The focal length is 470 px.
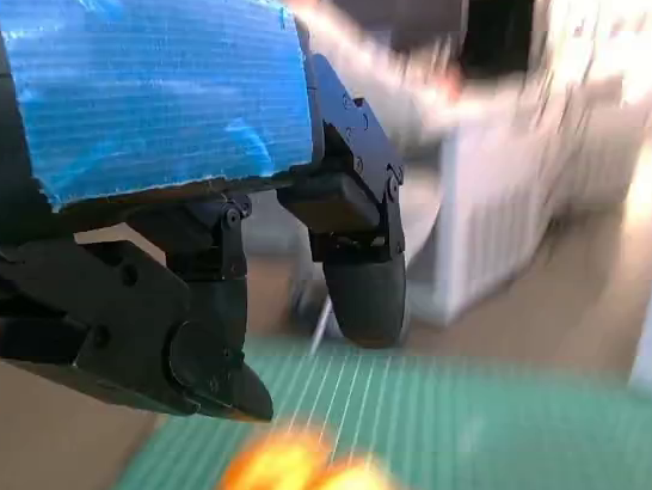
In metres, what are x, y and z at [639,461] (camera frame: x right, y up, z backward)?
(0.162, -0.112, -0.248)

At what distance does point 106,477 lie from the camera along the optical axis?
0.244 meters

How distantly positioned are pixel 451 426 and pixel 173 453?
0.160 metres

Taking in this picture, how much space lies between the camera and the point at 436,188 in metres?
1.325

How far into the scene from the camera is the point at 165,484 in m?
0.239

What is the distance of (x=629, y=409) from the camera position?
0.285m

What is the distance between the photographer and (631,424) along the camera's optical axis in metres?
0.273

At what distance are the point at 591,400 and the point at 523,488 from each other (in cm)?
9.1

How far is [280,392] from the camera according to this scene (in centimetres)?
30.4

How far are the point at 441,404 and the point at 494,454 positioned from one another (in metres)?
0.045

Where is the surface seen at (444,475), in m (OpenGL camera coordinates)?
(0.061, -0.118, -0.242)

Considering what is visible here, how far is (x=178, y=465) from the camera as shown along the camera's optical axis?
0.250 metres

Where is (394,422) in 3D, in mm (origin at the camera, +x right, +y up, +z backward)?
(40, -104, -277)

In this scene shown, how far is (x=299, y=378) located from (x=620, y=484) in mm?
186

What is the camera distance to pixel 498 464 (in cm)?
24.8

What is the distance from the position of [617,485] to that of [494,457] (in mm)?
56

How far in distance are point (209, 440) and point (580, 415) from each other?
219mm

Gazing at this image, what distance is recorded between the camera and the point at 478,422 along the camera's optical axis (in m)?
0.277
